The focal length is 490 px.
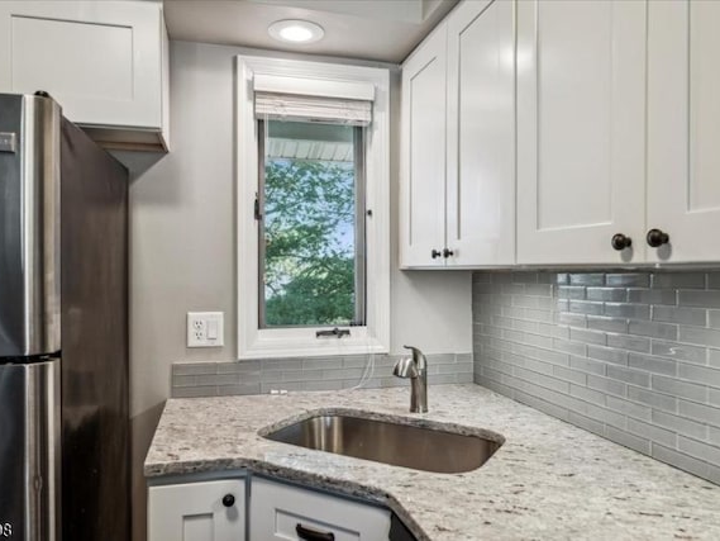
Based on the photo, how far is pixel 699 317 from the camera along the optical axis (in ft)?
3.61

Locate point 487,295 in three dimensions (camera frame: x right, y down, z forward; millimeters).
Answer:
(507, 100, 1966)

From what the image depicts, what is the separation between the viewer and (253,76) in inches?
71.4

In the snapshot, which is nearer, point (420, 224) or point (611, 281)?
point (611, 281)

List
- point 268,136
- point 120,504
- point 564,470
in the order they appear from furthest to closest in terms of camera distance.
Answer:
point 268,136, point 120,504, point 564,470

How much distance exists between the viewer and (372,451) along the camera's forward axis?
1.66 metres

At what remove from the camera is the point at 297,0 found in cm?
151

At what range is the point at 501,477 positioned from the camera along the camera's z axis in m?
1.10

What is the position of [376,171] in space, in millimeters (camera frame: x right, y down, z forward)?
(65, -396, 1972)

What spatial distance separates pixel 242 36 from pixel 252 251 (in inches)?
30.1

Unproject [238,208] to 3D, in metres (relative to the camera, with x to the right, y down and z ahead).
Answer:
(-0.45, -0.23, 1.81)

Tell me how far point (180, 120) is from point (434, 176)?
94 centimetres

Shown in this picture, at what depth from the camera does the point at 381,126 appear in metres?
1.96

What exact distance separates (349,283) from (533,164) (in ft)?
3.31

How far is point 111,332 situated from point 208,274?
42 centimetres

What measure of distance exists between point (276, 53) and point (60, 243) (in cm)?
117

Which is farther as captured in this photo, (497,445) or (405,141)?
(405,141)

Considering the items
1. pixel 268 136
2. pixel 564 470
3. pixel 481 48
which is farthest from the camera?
pixel 268 136

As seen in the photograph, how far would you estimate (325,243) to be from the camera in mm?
1969

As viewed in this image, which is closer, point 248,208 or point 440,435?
point 440,435

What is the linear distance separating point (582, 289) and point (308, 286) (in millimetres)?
988

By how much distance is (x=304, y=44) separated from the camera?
1801 millimetres

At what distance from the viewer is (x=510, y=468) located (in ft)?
3.79
